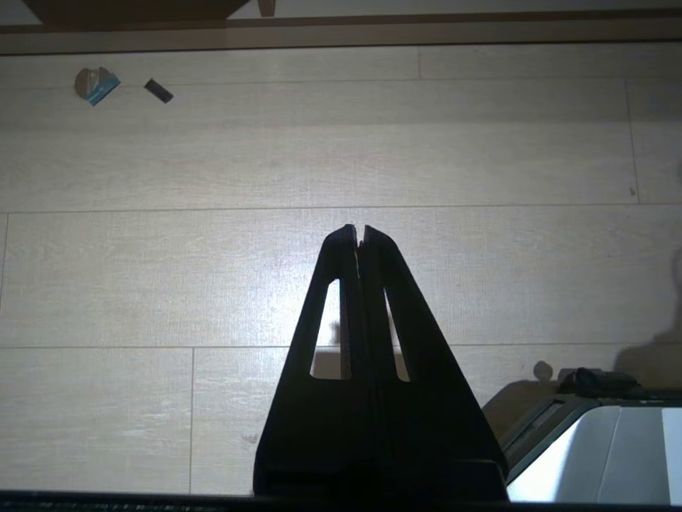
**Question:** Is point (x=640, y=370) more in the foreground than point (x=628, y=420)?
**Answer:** no

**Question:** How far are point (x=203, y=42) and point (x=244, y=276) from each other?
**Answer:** 349 mm

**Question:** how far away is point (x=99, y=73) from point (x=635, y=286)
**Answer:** 842 mm

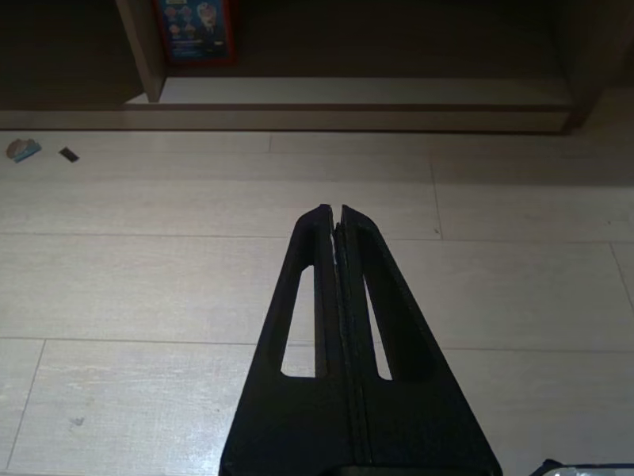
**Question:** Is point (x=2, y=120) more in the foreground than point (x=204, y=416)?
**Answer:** no

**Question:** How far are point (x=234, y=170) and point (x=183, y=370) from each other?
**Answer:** 389 mm

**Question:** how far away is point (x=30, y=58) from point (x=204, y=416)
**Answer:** 813 mm

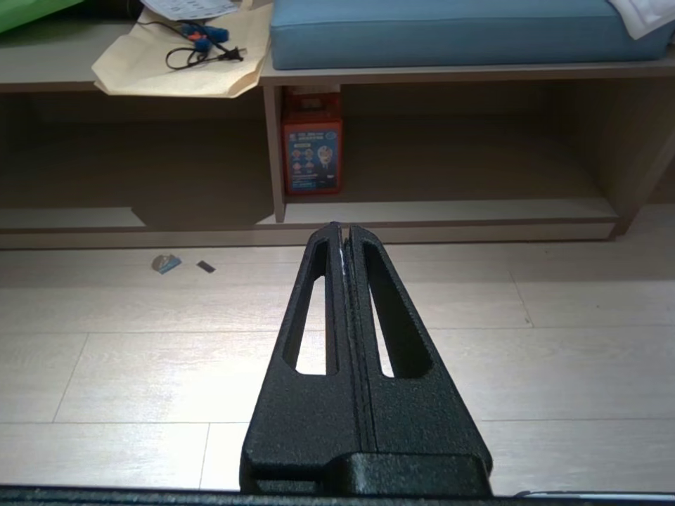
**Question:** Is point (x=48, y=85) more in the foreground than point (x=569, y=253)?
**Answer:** yes

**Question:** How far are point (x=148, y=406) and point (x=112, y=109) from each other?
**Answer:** 954 mm

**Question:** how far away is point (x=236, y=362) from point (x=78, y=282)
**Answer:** 441 mm

